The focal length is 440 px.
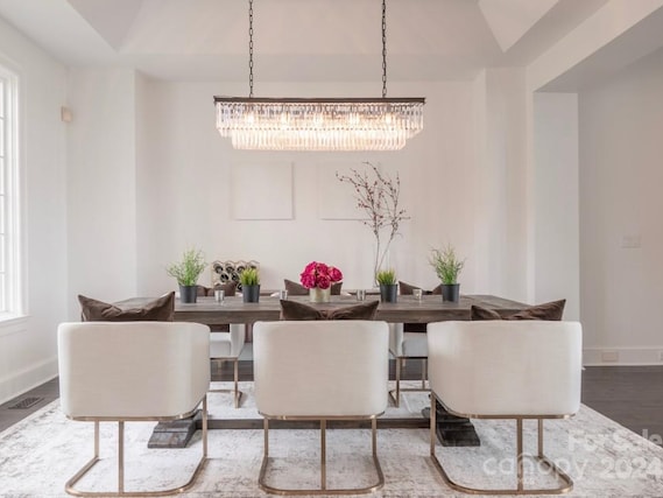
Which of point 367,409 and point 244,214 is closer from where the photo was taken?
point 367,409

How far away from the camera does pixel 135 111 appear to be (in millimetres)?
4293

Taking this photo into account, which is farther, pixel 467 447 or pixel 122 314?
pixel 467 447

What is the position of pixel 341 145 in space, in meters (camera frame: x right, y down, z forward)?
(0.08, -0.80, 3.42)

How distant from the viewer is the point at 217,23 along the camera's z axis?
3909 millimetres

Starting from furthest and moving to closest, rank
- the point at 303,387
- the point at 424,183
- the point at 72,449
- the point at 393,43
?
the point at 424,183
the point at 393,43
the point at 72,449
the point at 303,387

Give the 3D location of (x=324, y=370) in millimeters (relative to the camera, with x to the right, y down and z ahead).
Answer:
(-32, 546, 1996)

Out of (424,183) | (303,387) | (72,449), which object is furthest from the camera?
(424,183)

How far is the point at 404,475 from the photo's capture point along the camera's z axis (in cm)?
220

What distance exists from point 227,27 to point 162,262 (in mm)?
2395

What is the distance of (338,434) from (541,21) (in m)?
3.43

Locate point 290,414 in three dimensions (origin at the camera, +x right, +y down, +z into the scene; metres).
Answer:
(-0.19, 0.76, 2.03)

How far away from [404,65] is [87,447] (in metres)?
4.03

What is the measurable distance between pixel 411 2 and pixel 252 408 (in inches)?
143

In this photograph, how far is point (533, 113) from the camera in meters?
4.37

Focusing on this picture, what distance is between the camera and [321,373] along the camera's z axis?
6.56 ft

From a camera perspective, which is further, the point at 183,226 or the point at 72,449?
the point at 183,226

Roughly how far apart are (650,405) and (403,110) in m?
2.76

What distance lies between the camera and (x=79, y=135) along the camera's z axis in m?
4.24

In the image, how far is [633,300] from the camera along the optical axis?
4.51 metres

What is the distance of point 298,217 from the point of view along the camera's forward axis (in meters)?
4.75

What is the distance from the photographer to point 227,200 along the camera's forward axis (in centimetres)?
471

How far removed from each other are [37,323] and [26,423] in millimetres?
1248
